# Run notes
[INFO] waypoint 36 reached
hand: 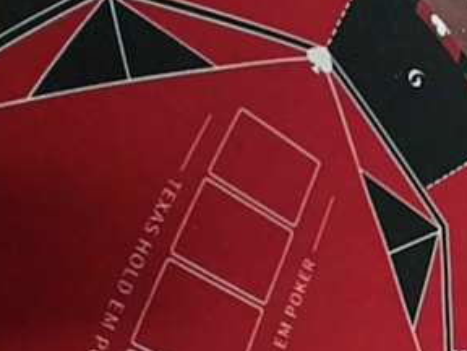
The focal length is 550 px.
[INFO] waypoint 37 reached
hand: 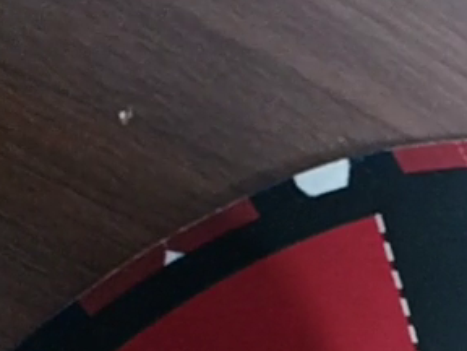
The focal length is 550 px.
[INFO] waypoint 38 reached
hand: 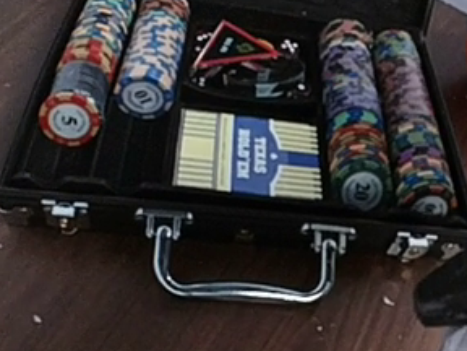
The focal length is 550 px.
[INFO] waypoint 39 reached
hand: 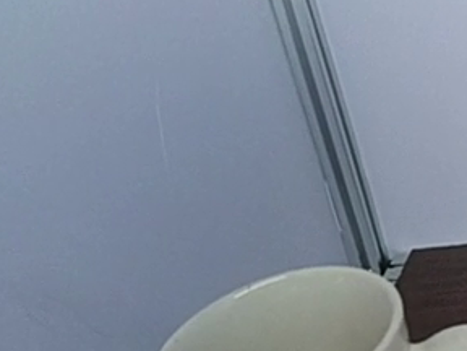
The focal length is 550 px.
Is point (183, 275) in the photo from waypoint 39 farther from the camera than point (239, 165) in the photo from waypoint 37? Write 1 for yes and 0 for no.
1

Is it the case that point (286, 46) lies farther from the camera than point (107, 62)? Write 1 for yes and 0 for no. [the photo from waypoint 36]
1

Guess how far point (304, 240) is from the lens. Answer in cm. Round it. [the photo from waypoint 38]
32 cm

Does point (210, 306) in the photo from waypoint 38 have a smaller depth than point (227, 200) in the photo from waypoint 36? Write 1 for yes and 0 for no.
0

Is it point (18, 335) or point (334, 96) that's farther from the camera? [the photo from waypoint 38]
point (334, 96)

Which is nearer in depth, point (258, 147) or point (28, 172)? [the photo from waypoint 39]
point (28, 172)

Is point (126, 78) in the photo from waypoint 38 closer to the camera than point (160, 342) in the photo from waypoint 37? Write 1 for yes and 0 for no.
0

